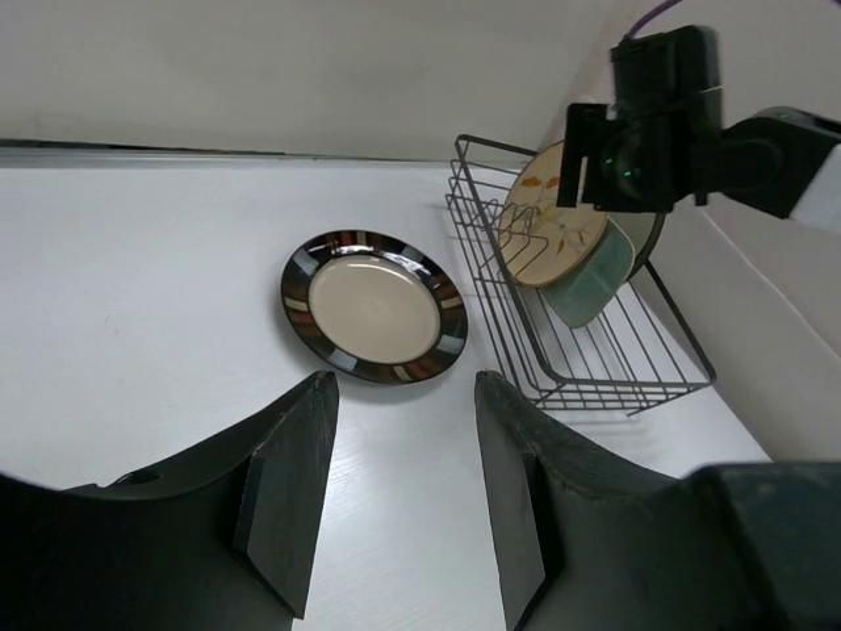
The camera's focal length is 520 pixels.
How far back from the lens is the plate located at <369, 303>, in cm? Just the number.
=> 59.5
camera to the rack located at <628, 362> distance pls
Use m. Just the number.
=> 0.725
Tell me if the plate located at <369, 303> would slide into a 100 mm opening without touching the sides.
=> No.
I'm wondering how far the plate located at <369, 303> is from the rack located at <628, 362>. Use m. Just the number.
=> 0.383
